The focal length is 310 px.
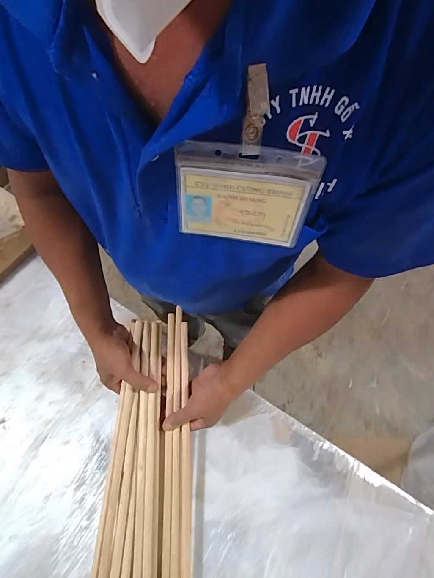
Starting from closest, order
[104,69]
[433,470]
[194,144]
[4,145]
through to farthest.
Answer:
[104,69], [194,144], [4,145], [433,470]

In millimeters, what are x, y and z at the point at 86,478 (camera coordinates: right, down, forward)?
(-214, 311, 512)

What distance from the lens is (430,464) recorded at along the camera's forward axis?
1.166m

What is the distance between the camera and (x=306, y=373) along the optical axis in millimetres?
1353

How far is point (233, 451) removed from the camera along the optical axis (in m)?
0.539

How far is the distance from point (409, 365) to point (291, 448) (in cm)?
107.8

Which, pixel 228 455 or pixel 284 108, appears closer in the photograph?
pixel 284 108

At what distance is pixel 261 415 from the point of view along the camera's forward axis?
0.562 meters

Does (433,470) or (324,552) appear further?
(433,470)

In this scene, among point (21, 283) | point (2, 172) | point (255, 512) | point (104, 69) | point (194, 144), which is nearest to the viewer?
point (104, 69)

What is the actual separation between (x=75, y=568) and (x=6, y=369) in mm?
344

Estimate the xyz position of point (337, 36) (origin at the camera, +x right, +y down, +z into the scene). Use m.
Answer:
(0.060, -0.125, 0.156)

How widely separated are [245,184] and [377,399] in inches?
53.91

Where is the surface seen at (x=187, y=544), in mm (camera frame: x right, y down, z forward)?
(-44, 375, 458)

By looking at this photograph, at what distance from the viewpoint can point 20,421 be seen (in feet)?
1.784

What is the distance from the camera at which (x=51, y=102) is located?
215 mm

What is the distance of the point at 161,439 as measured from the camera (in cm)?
50.8

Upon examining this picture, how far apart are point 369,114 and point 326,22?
0.179ft

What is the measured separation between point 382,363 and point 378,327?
6.54 inches

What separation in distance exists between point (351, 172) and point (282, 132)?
5.7 cm

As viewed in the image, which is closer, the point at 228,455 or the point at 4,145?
the point at 4,145

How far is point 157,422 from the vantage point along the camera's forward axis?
514 millimetres

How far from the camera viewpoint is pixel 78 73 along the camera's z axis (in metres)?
0.168
